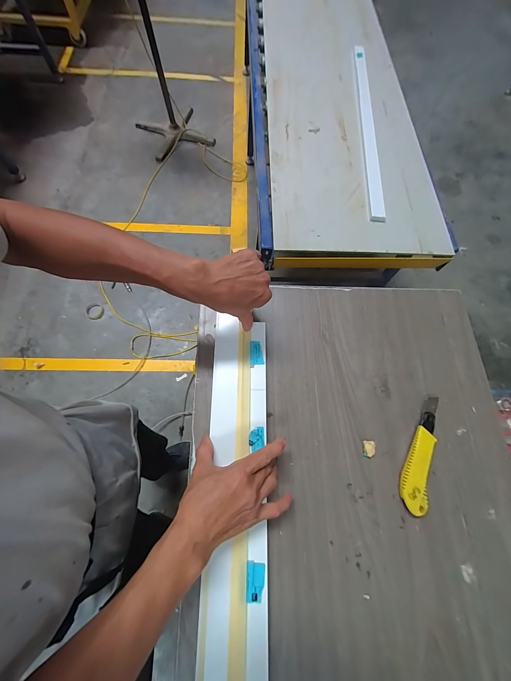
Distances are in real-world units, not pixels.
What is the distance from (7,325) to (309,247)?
1.54m

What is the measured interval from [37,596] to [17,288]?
1.69m

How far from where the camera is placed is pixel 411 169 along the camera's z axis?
3.373 feet

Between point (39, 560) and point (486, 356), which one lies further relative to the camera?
point (486, 356)

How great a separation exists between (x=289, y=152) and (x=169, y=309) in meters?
0.94

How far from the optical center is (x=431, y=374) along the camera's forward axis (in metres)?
0.47

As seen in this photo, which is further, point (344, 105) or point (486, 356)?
point (486, 356)

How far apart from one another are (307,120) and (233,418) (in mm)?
1269

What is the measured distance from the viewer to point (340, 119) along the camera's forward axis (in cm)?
114.4

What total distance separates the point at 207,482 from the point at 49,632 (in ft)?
0.65

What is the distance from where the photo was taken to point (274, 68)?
4.020 feet

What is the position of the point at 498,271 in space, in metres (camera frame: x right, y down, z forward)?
(1.466, -0.414, 1.662)

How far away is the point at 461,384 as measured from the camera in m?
0.47

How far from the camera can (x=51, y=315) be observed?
1422mm

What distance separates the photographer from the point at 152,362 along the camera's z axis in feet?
4.48

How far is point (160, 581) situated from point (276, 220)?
3.133ft

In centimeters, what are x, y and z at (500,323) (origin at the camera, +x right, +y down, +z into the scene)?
(137.7, -9.5, 155.7)

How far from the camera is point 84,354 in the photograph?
1.34m

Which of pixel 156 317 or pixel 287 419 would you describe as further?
pixel 156 317

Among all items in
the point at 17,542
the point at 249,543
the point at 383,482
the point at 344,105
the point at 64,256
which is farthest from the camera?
the point at 344,105

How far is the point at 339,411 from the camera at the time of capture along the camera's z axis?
438 mm

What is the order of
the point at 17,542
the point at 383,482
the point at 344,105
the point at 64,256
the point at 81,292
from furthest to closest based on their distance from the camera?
the point at 81,292 → the point at 344,105 → the point at 383,482 → the point at 64,256 → the point at 17,542

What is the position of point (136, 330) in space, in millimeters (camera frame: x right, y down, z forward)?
(-625, -53, 1410)
